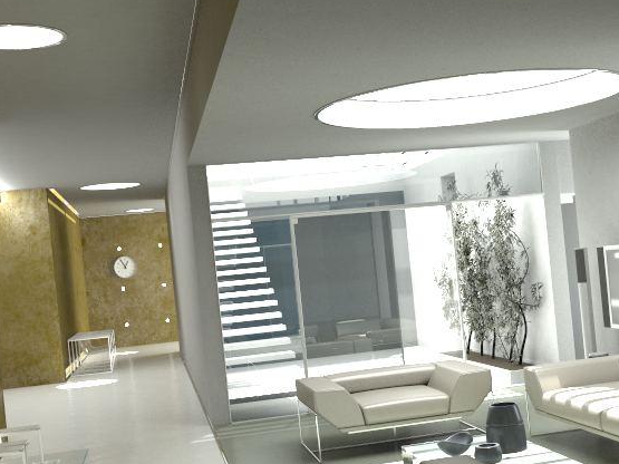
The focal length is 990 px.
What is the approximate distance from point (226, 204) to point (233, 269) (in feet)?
2.22

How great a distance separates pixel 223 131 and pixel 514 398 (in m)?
4.16

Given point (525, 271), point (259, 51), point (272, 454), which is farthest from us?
point (525, 271)

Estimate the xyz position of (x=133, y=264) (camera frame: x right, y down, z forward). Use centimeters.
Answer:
(-437, 83, 2506)

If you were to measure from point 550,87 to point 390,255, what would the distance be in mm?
2856

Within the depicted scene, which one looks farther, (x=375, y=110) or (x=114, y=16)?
(x=375, y=110)

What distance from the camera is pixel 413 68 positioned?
20.1 feet

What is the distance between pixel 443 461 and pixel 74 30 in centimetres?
408

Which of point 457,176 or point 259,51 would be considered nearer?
point 259,51

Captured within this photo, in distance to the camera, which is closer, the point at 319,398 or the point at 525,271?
the point at 319,398

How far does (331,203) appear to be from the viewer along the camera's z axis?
10602 mm

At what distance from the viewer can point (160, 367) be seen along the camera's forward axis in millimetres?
18013

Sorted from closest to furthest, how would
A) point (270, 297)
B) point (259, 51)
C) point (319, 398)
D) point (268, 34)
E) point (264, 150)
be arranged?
point (268, 34)
point (259, 51)
point (319, 398)
point (264, 150)
point (270, 297)

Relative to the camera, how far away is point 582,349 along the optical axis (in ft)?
36.7

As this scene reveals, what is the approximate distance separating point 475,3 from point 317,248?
237 inches

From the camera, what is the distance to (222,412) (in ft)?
33.8

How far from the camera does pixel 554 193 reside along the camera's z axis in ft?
36.1

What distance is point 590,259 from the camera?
32.5 feet

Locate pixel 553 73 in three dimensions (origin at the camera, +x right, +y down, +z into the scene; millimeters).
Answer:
(2064, -1345, 8282)

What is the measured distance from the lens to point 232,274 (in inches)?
410

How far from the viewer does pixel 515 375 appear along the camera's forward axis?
11.0 metres

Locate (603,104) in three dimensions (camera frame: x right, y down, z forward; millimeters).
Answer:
(2554, -1110, 8460)

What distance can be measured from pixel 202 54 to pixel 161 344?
18.7 m
